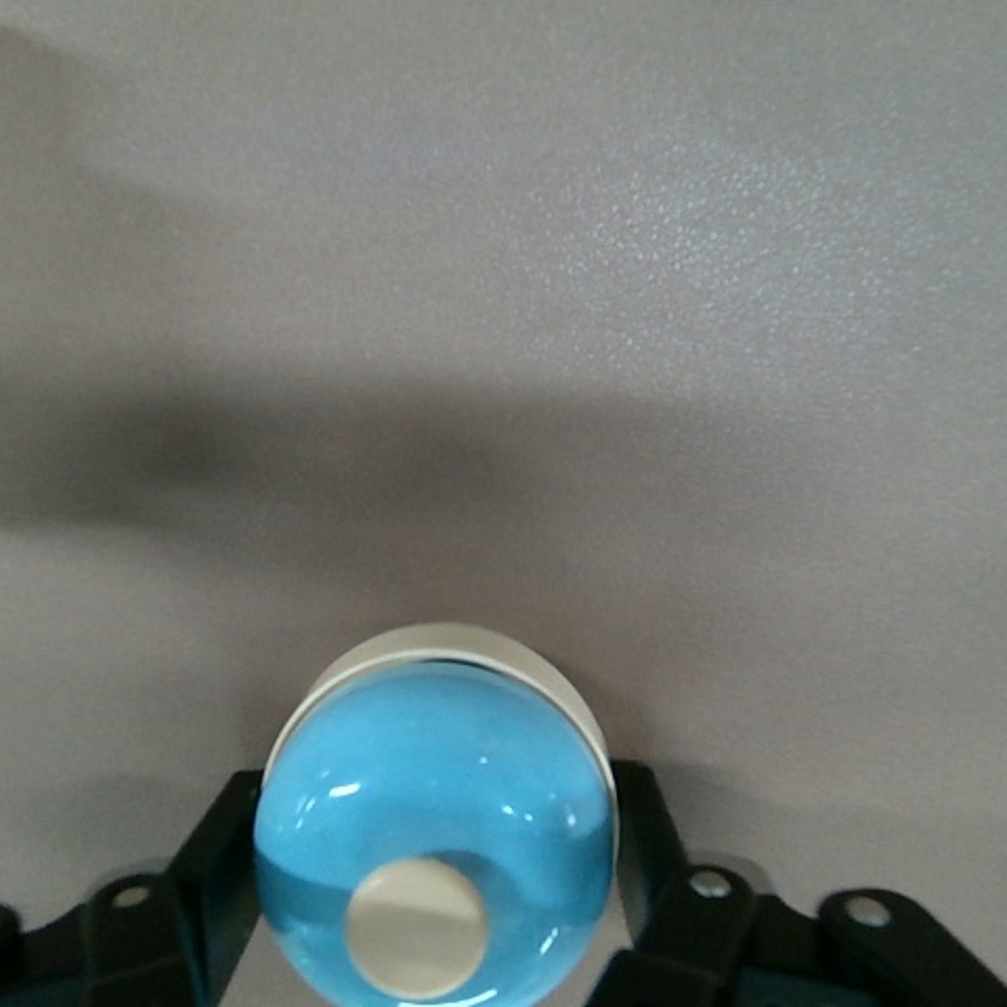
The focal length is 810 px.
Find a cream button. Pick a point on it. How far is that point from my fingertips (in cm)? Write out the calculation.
Where the fingertips would meet: pixel (442, 802), depth ≈ 16.4 cm
Cream button: pixel (418, 932), depth ≈ 11.5 cm
Ahead = object depth − fingertip depth = 11.5 − 16.4 = -4.9 cm
Right of the fingertips ≈ 0.0 cm
Down from the fingertips ≈ 0.1 cm
Straight-line distance = √(ahead² + right² + down²) = √((-4.9)² + 0.0² + 0.1²) = 4.9 cm
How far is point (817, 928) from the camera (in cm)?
10.7
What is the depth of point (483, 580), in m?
0.14
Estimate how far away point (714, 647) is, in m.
0.14
